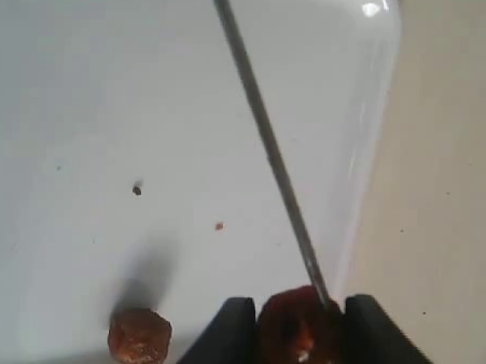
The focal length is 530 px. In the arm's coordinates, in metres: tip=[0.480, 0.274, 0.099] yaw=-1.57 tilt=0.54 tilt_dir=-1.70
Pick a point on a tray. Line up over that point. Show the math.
Tray: at (96, 89)
Going straight down, the gripper lands at: (301, 336)
Error right in the image ~ -0.015 m
Error up in the image ~ 0.032 m
Image right, in the arm's axes = (cos(yaw), sin(yaw)) = (cos(-1.57), sin(-1.57)) = (0.001, -1.000)
Image up, in the arm's axes = (-sin(yaw), cos(yaw)) = (1.000, 0.001)
Move = error right * image right + error up * image up = -0.015 * (0.001, -1.000) + 0.032 * (1.000, 0.001) = (0.032, 0.015) m
New position = tip + move = (0.480, 0.274) + (0.032, 0.015) = (0.512, 0.289) m
Length of the move = sqrt(0.032**2 + 0.015**2) = 0.035 m
Lined up before moving (within 0.02 m)? 0.035 >= 0.02, so no
